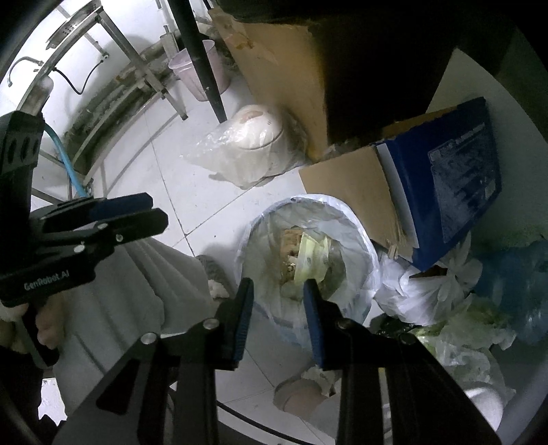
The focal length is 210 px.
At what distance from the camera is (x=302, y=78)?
1.095 ft

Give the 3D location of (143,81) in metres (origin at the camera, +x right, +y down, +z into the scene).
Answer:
(-0.822, -0.904, 0.852)

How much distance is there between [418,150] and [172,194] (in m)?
0.81

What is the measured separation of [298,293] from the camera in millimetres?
466

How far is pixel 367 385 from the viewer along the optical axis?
4.6cm

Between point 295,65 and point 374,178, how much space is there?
27.3 cm

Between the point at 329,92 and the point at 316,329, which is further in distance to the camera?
the point at 329,92

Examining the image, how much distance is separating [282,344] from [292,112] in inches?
26.50

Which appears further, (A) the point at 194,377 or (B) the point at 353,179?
(B) the point at 353,179

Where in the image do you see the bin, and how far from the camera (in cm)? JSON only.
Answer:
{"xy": [353, 220], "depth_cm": 32.8}

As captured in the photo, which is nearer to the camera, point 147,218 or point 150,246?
point 147,218

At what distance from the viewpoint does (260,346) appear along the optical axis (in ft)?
1.86

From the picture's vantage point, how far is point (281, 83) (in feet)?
1.37

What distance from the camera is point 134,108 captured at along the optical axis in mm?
965

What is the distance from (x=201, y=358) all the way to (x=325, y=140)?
1.738 feet

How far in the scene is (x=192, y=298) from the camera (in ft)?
1.18

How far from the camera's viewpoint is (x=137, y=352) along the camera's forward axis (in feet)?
0.18

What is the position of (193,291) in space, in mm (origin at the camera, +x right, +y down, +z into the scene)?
(-164, 122, 374)
